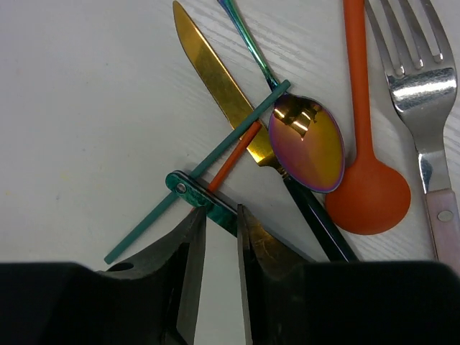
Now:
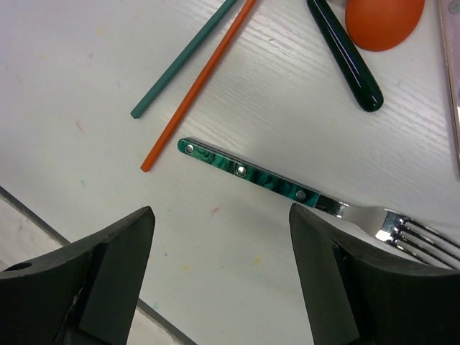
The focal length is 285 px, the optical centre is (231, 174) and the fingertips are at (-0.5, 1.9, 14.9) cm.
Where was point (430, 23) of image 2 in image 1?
[416, 212]
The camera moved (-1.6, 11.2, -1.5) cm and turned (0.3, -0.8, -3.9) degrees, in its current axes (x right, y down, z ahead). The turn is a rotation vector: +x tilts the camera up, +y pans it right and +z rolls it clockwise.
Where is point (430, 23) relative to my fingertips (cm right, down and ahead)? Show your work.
In image 1: (416, 212)
Lens distortion: small
Without the rotation = (416, 212) rotated by (-0.3, 0.8, 3.9) degrees = (419, 227)
Shift in y = 227 − 23 = 204 px
Pixels from centre = 227 − 174 = 53 px
Depth = (focal length × move down − pixels from centre × move ahead) / shift = (285 × 11.2 − 53 × (-1.5)) / 204 = (3192 − (-79.5)) / 204 = 3271.5 / 204 = 16.0 cm
Right of the camera ≈ 11.3 cm
Down from the camera ≈ -8.6 cm
Offset = (right, down, depth) − fingertips = (11.3, -8.6, 16.0) − (-0.5, 1.9, 14.9) = (11.8, -10.5, 1.1) cm
Between the fingers? no
